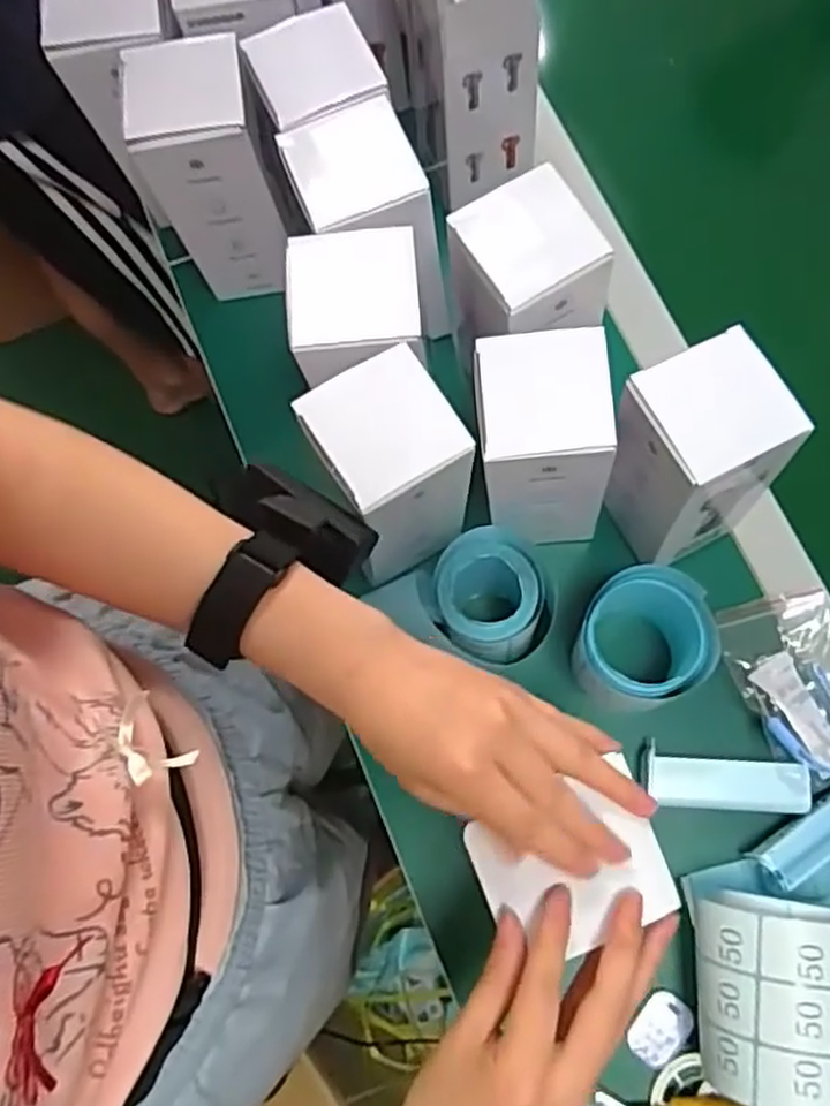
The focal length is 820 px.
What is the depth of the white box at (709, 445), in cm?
50.0
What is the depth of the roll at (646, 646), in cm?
50.9
